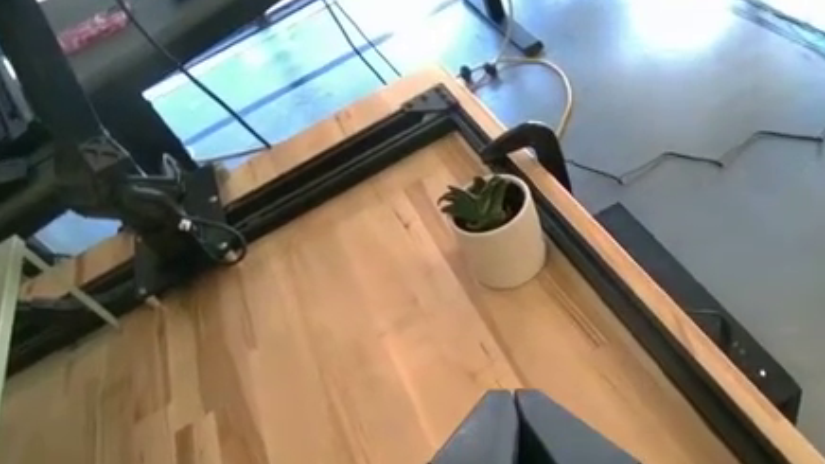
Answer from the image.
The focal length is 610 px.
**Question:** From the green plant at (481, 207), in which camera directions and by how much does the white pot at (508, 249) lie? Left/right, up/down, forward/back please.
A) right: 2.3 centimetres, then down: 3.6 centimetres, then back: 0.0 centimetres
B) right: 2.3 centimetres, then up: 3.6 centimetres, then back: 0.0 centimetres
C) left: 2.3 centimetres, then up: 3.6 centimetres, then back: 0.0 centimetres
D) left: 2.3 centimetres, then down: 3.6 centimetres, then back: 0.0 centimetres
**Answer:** A

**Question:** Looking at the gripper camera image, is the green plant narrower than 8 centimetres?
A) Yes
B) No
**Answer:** A

